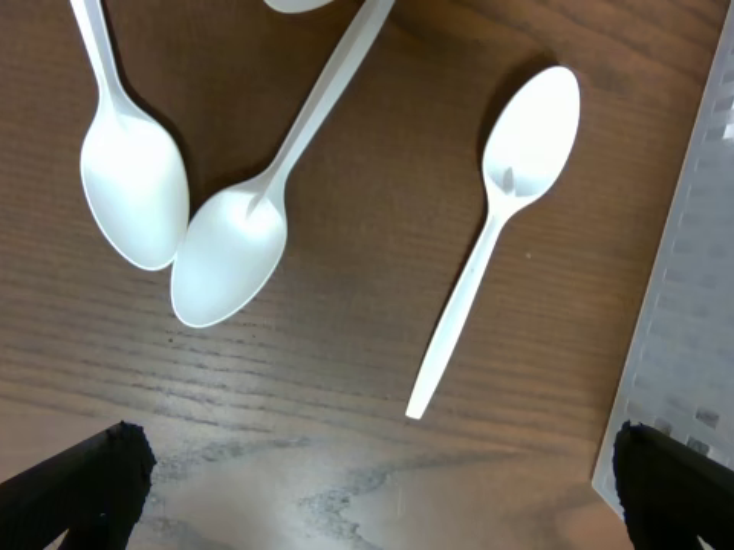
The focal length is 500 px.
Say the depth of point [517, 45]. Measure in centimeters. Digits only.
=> 21.9
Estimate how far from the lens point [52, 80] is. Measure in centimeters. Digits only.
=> 18.9
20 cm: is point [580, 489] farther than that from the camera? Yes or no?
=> yes
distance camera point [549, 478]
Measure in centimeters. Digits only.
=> 25.6
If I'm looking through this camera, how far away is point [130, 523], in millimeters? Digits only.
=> 91
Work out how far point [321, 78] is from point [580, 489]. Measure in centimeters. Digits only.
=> 24.2
